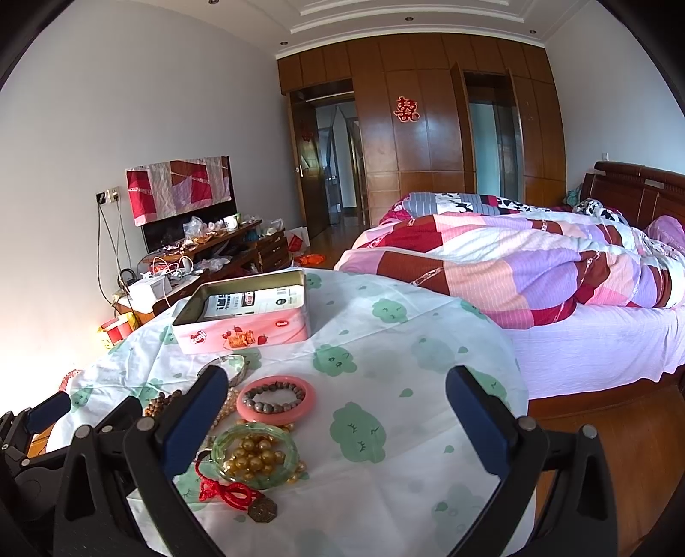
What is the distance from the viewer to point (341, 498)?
0.142 meters

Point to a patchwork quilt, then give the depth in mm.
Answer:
(534, 265), 502 mm

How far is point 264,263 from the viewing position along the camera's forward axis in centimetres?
197.7

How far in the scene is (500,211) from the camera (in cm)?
112.9

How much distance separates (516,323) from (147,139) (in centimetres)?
214.4

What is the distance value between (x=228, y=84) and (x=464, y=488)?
2952mm

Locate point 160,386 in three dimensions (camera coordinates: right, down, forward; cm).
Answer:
(-22.2, 12.1, 26.5)

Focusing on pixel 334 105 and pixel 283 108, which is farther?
pixel 334 105

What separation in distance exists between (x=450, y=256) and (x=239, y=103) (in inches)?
100.43

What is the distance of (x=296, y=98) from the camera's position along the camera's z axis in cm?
278.0

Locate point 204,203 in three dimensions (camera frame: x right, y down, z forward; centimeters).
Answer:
(-93.2, -63.2, 163.3)

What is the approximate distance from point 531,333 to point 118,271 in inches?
74.73

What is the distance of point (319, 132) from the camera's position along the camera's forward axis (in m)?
3.754

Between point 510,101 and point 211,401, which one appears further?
point 510,101

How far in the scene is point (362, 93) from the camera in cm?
245.8

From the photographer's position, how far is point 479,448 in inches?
2.61

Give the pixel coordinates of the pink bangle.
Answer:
[275,400]

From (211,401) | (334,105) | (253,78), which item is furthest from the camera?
(334,105)

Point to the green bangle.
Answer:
(257, 454)

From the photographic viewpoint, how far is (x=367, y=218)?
3.684 meters
